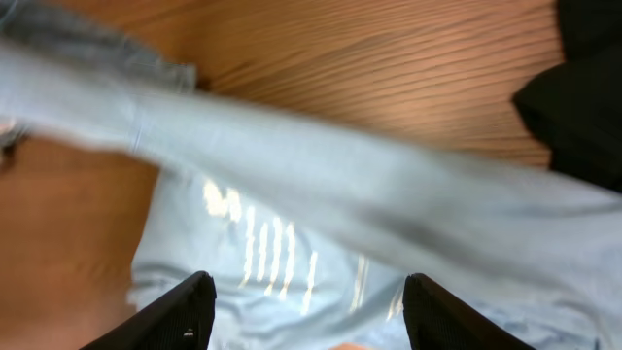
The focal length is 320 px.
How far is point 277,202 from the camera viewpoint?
1.267 feet

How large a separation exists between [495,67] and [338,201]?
0.210 metres

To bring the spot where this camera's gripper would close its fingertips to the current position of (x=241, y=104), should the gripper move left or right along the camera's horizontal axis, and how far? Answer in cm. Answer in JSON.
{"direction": "left", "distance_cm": 8.6}

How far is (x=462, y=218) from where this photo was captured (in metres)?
0.322

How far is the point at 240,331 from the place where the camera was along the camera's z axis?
0.438 meters

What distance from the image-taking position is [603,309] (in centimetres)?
28.2

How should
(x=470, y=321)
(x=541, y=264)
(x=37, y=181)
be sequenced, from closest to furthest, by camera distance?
(x=470, y=321) < (x=541, y=264) < (x=37, y=181)

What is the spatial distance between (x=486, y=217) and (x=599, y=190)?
9.2 centimetres

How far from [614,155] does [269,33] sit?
362 mm

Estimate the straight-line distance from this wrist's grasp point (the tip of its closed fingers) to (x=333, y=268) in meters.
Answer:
0.301

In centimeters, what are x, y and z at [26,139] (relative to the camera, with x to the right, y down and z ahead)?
(-50.8, -6.1, 56.4)

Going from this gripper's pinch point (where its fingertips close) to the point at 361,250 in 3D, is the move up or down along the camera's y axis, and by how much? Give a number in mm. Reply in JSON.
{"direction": "down", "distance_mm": 55}

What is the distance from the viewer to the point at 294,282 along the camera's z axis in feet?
1.320

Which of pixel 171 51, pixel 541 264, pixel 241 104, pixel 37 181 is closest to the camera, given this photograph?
pixel 541 264

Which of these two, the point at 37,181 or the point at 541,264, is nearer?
the point at 541,264

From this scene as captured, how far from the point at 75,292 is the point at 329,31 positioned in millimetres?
613

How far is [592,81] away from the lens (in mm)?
255

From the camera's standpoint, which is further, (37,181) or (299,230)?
(37,181)

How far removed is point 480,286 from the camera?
0.319 m

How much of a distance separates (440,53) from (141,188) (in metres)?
0.447

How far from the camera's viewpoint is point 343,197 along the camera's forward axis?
0.362 metres

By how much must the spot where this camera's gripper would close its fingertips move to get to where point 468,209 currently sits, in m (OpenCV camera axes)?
(0.164, 0.002, 0.225)

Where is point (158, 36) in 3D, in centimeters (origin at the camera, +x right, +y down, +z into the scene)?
(-21.1, -19.3, 44.2)

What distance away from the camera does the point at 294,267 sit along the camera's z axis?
40.1cm

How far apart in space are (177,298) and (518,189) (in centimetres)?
32.9

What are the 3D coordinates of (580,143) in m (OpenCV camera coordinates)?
(0.235, -0.026, 0.269)

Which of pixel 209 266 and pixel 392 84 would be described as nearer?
pixel 392 84
